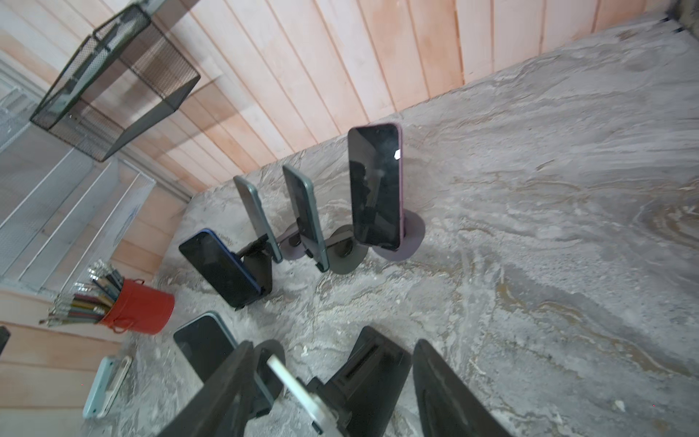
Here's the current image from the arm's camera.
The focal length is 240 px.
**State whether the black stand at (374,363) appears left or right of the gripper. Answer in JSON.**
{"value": "right"}

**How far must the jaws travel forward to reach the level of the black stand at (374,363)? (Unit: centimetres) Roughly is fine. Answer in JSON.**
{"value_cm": 11}

